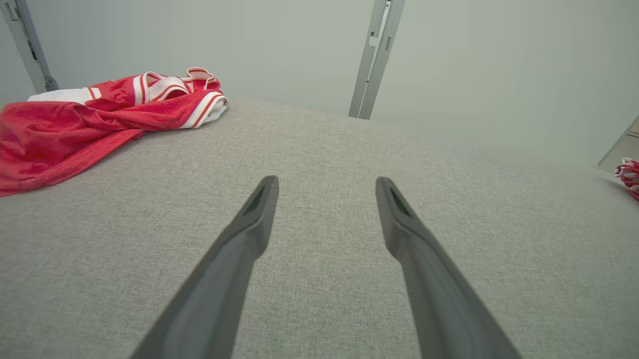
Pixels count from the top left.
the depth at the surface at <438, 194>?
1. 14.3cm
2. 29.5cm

2. 29.5cm

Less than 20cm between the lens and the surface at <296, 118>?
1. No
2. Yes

1. No

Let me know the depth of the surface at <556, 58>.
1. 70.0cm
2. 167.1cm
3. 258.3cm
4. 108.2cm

1. 70.0cm

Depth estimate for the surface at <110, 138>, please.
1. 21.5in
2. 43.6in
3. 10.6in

3. 10.6in

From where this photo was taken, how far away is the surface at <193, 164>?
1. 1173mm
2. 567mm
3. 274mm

3. 274mm

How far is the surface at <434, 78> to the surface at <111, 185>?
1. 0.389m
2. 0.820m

2. 0.820m

